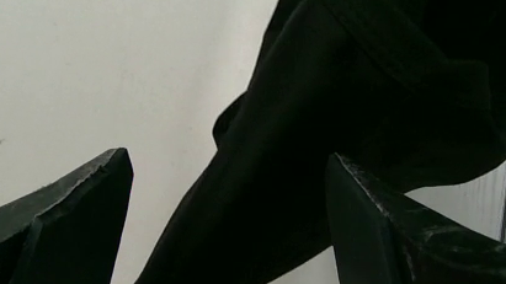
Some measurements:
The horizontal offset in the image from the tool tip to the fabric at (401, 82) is 5.0 centimetres to the right.
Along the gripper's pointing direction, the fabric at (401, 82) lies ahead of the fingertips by 1.0 centimetres.
